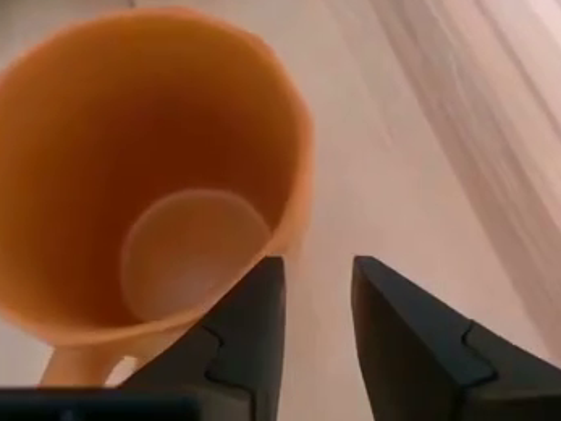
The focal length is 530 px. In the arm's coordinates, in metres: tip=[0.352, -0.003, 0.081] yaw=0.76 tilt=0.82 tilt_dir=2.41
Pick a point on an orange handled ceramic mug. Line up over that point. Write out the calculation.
Orange handled ceramic mug: at (126, 172)
Spot straight below the gripper: (324, 349)
Gap right in the image ≈ -0.066 m
Gap up in the image ≈ 0.052 m
Image right, in the arm's axes = (cos(yaw), sin(yaw)) = (cos(0.76), sin(0.76)) = (0.725, 0.689)
Image up, in the arm's axes = (-sin(yaw), cos(yaw)) = (-0.689, 0.725)
Move = gap right × image right + gap up × image up = -0.066 × (0.725, 0.689) + 0.052 × (-0.689, 0.725) = (-0.084, -0.008) m
Goal = tip + move = (0.352, -0.003) + (-0.084, -0.008) = (0.268, -0.011) m
Distance to move = √((-0.084)² + (-0.008)²) = 0.084 m
Lined up already (within 0.02 m)? 0.084 ≥ 0.02, so no
